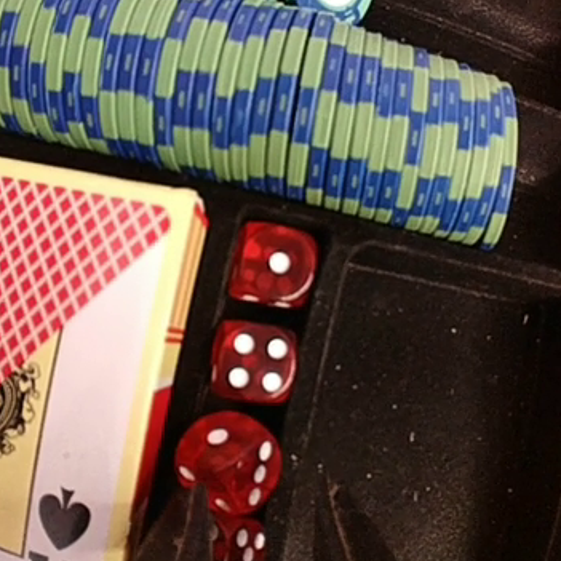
forward gripper travel left to the red-backed card deck at x=27, y=298 (mm) = 14
gripper-frame in-plane fingertip move to the red die at x=275, y=254 (mm) = right by 3; up by 34
axial distance tip to the red die at x=275, y=254 (mm) = 38
required lateral move for the red-backed card deck at x=27, y=298 = left
vertical error from the gripper's centerline to the red-backed card deck at x=27, y=298, wrist view (mm) = up by 37
